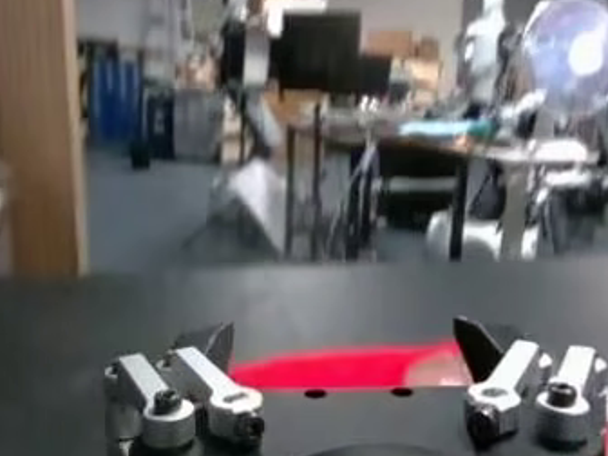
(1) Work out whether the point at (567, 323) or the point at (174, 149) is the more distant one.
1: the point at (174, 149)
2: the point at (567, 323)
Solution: 1
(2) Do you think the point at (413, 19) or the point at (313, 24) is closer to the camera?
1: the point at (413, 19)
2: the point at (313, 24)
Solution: 2
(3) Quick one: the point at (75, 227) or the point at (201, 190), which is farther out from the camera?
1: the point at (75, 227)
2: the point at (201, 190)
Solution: 2
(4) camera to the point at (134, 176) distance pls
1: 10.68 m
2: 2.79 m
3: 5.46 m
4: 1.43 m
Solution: 3
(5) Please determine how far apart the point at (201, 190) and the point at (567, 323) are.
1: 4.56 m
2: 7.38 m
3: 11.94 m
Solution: 1
